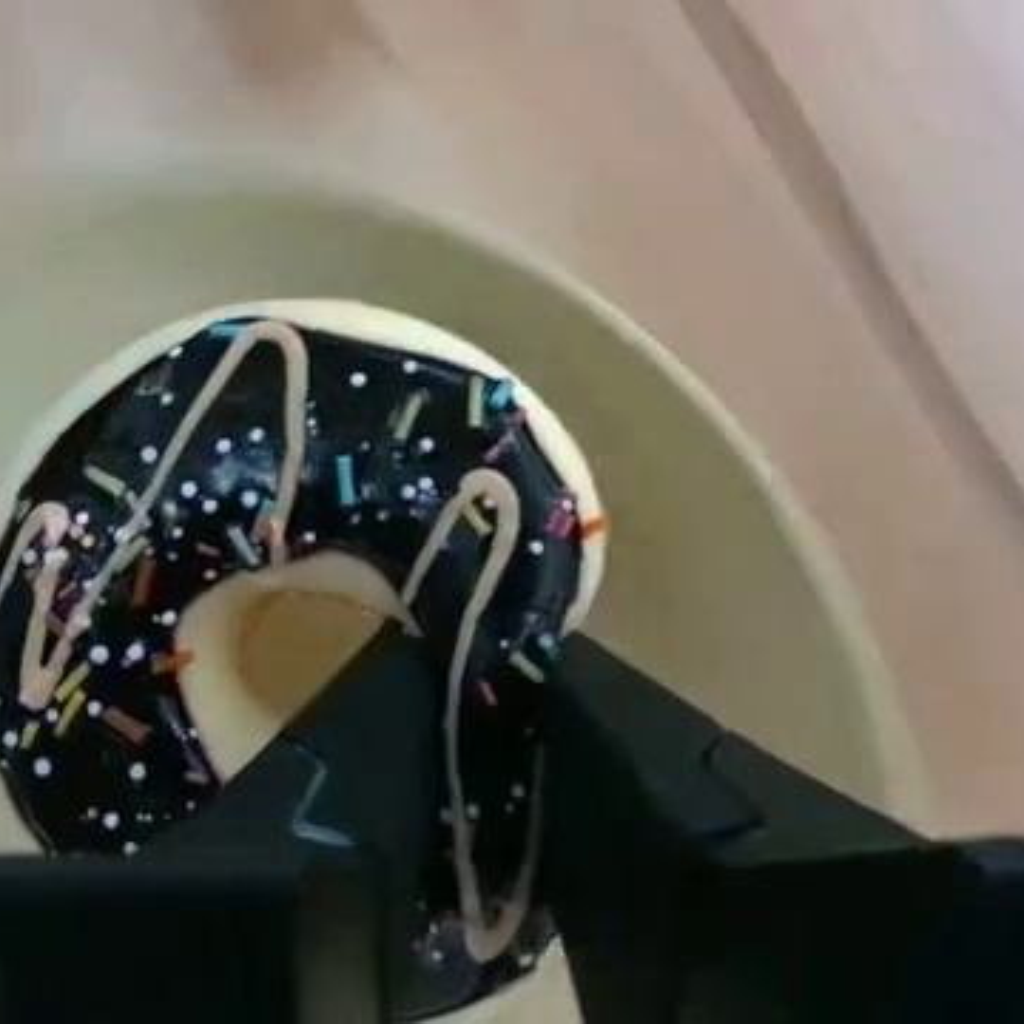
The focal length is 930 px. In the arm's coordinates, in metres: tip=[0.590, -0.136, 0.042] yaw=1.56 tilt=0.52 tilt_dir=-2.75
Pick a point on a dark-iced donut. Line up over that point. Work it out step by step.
Dark-iced donut: at (280, 615)
Spot straight below the gripper: (490, 661)
Gap right in the image ~ -0.022 m
Gap up in the image ~ 0.005 m
Image right, in the arm's axes = (cos(yaw), sin(yaw)) = (cos(1.56), sin(1.56)) = (0.011, 1.000)
Image up, in the arm's axes = (-sin(yaw), cos(yaw)) = (-1.000, 0.011)
Move = gap right * image right + gap up * image up = -0.022 * (0.011, 1.000) + 0.005 * (-1.000, 0.011) = (-0.005, -0.022) m
New position = tip + move = (0.590, -0.136) + (-0.005, -0.022) = (0.585, -0.158) m
Distance to move = sqrt((-0.005)**2 + (-0.022)**2) = 0.023 m
Already lined up (within 0.02 m)? 0.023 >= 0.02, so no
